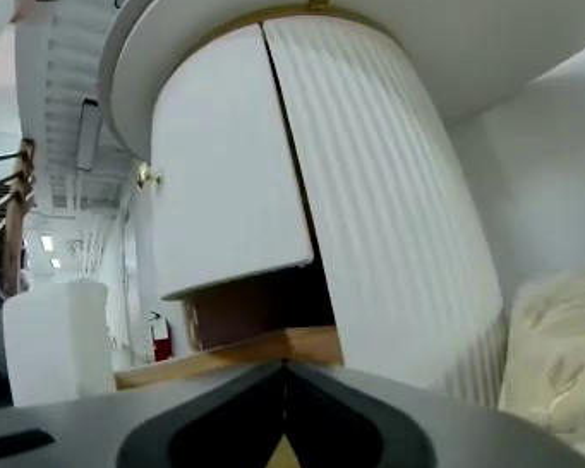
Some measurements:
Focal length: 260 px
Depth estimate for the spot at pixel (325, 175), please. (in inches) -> about 6.4 in
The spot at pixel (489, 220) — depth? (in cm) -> about 44.0 cm
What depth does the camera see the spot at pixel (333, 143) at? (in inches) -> about 6.7 in
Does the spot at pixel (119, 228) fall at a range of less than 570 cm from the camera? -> yes
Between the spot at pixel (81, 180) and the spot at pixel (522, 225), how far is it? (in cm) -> about 452.3 cm
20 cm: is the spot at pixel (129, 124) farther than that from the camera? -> yes
